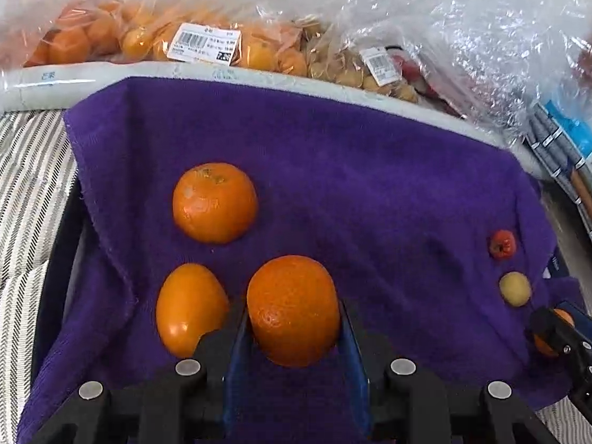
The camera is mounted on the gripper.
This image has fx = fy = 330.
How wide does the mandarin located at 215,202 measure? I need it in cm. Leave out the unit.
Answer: 4.1
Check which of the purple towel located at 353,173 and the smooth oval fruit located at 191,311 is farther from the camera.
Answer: purple towel
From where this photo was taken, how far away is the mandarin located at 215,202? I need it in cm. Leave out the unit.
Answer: 14.4
